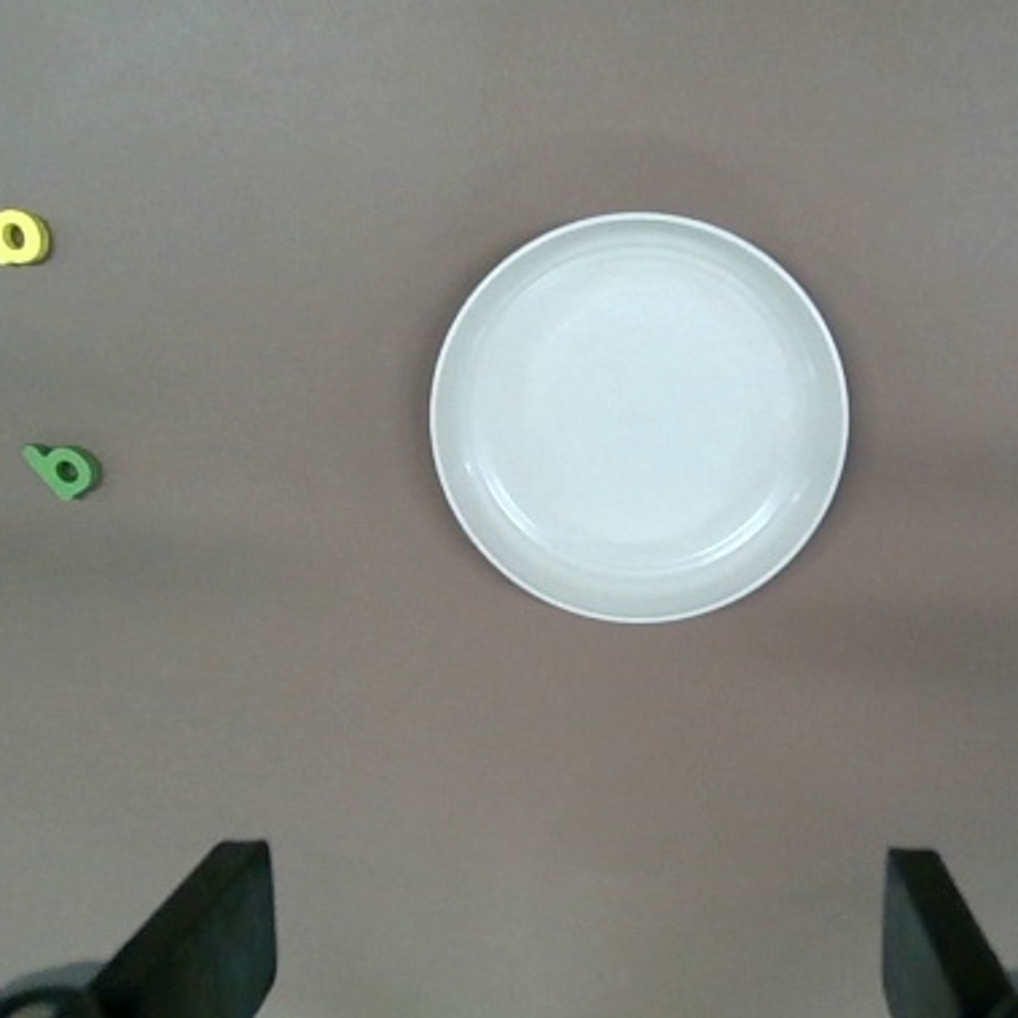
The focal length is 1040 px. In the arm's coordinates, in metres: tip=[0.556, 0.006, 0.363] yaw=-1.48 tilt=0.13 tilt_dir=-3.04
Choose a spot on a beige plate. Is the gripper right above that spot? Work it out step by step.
Beige plate: pixel (643, 414)
Spot straight below the gripper: (625, 432)
Error right in the image ≈ 0.010 m
Error up in the image ≈ 0.008 m
Image right, in the arm's axes = (cos(yaw), sin(yaw)) = (cos(-1.48), sin(-1.48)) = (0.091, -0.996)
Image up, in the arm's axes = (-sin(yaw), cos(yaw)) = (0.996, 0.091)
Move = error right * image right + error up * image up = 0.010 * (0.091, -0.996) + 0.008 * (0.996, 0.091) = (0.009, -0.009) m
Goal = tip + move = (0.556, 0.006) + (0.009, -0.009) = (0.565, -0.003) m
Distance to move = sqrt(0.009^2 + (-0.009)^2) = 0.013 m
Lined up (within 0.02 m)? 0.013 < 0.02, so yes
